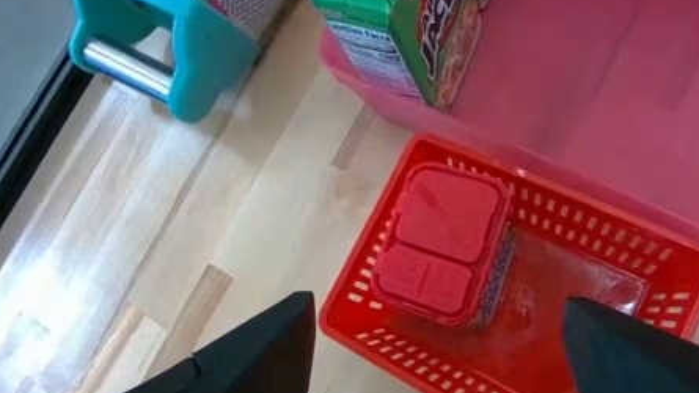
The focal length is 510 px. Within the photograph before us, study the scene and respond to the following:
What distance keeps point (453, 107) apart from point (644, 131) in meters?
0.112

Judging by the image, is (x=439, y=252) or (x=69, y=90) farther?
(x=69, y=90)

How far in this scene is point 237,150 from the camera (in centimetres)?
36.6

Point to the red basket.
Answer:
(406, 368)

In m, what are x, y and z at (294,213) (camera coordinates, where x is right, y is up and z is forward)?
(-0.035, -0.011, 0.337)

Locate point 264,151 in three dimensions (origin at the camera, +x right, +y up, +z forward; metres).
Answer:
(-0.057, 0.030, 0.358)

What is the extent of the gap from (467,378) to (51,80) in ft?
1.295

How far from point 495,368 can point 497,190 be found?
0.370 feet

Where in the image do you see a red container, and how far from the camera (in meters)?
[435, 244], 0.213 meters

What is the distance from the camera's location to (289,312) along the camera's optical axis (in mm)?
96

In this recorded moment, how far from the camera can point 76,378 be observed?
35.9cm

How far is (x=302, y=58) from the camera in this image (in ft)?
1.213

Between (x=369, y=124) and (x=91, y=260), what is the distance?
0.739 ft

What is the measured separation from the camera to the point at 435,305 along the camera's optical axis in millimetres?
207

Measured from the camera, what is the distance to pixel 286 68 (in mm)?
371

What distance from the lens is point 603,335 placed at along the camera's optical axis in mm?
84

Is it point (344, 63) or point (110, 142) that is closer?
point (344, 63)

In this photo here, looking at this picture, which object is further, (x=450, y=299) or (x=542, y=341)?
(x=542, y=341)

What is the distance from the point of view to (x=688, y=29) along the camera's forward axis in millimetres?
284
